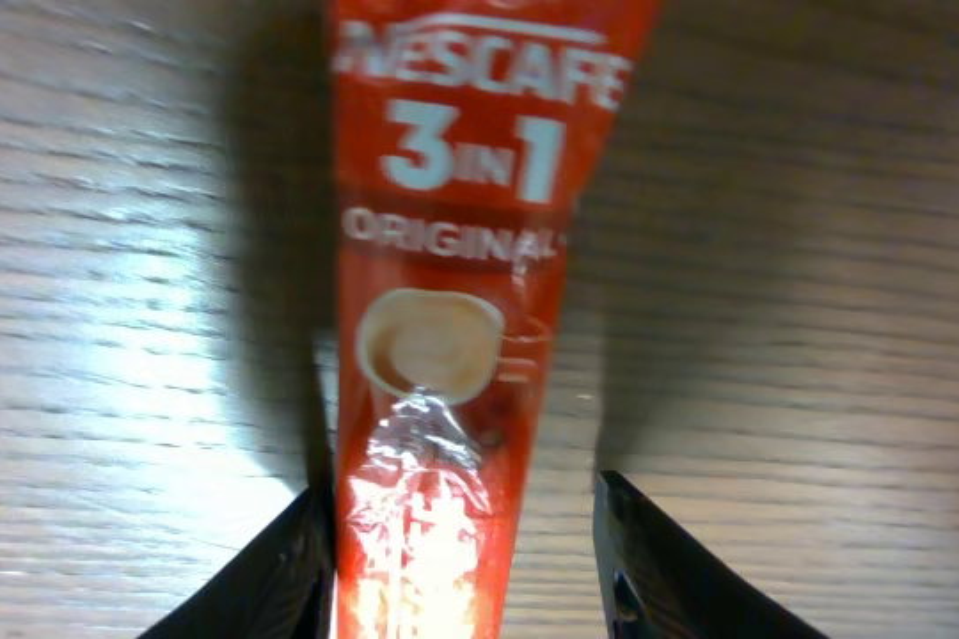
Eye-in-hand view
[request] how far should the hand go to the side and up or down to be in front of the red snack packet
(in cm) Positive means left and up.
[reply] [-0.4, 6.9]
